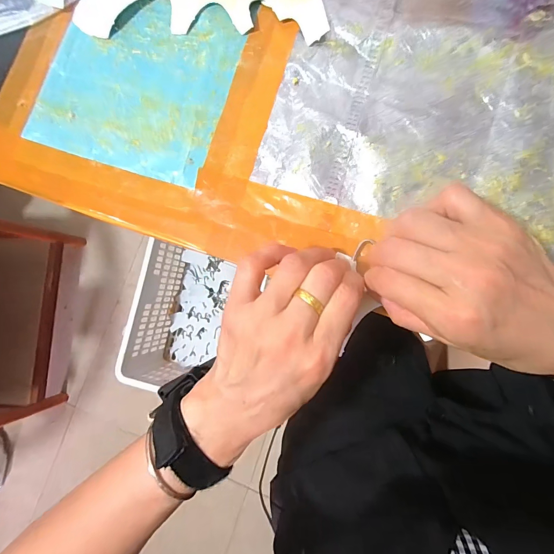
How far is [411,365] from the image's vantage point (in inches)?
14.71

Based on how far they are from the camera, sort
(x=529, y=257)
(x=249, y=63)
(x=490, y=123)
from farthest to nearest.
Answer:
(x=249, y=63)
(x=490, y=123)
(x=529, y=257)

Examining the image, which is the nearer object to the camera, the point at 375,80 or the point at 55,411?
the point at 375,80

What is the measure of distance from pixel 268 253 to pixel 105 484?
19.5 cm

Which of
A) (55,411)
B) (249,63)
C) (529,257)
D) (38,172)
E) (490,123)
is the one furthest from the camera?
(55,411)

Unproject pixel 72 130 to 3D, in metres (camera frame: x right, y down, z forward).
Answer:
(-0.182, -0.132, 0.290)

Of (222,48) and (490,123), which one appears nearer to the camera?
(490,123)

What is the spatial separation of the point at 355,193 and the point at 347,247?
4.3cm

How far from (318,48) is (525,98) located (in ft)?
0.529

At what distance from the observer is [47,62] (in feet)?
0.976

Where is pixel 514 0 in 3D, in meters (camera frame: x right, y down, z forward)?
(0.186, -0.216, 0.230)

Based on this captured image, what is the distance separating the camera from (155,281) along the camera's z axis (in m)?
0.870

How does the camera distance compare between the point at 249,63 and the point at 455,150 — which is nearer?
the point at 455,150

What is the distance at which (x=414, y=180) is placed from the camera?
0.777 ft

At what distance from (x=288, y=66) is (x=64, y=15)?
222mm

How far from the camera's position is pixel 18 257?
123.9 cm

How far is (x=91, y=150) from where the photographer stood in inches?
11.17

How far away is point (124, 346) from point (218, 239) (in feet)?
2.213

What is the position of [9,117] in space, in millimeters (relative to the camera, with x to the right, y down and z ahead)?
(-245, -148, 301)

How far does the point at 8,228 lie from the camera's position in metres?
0.938

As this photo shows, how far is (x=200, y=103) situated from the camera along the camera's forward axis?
0.270 m

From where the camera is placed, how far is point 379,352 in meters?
0.381

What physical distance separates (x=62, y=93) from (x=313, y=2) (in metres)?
0.234
